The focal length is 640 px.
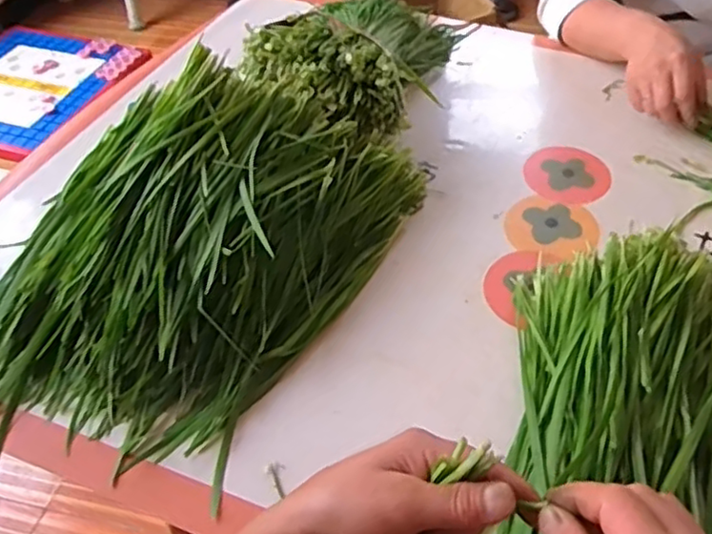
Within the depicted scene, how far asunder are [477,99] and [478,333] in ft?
1.20

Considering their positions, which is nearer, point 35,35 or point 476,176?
point 476,176

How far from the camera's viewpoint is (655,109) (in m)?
0.71

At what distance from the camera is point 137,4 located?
2.33 m

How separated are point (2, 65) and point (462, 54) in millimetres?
1724

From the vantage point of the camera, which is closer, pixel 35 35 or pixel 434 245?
pixel 434 245

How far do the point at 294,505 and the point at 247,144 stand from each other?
1.164 feet

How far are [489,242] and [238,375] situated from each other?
27.7 centimetres

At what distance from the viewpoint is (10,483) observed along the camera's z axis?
3.981 feet

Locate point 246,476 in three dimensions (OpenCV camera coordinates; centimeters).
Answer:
(-8.2, 15.6, 48.3)

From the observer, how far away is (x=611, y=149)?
2.406 feet

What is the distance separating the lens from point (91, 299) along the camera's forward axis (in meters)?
0.54

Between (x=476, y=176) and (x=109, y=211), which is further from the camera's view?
(x=476, y=176)

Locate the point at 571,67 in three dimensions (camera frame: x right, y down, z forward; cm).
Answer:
(29.6, -27.5, 87.0)

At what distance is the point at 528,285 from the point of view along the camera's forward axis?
585mm

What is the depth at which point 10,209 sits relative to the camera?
0.70 m

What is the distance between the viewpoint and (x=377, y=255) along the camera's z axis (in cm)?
62.4

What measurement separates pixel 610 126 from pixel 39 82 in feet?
5.82

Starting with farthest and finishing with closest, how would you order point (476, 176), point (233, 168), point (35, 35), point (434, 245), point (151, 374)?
point (35, 35)
point (476, 176)
point (434, 245)
point (233, 168)
point (151, 374)

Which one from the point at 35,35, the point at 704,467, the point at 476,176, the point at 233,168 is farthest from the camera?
the point at 35,35

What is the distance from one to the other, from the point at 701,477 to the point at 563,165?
14.73 inches

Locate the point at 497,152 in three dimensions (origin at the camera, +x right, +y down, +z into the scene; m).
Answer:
(0.163, -0.133, 0.734)

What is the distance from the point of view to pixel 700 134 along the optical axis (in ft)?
2.42
